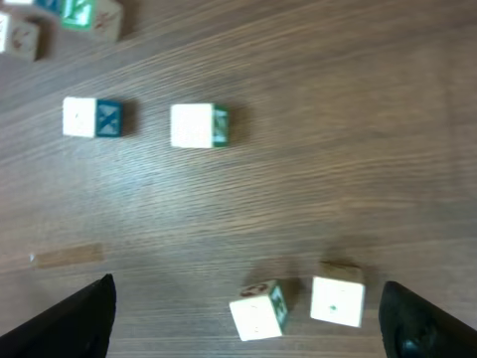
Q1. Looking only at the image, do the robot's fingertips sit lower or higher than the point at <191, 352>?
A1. higher

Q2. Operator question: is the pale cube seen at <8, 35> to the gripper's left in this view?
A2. yes

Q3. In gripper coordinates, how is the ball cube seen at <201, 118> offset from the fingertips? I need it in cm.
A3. 3.2 cm to the left / 1.7 cm up / 14.3 cm forward

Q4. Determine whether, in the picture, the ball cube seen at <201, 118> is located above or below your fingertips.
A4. above

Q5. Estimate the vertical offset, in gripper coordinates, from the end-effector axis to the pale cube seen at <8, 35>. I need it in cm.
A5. 6.9 cm up

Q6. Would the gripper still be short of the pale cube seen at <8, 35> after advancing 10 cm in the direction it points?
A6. yes

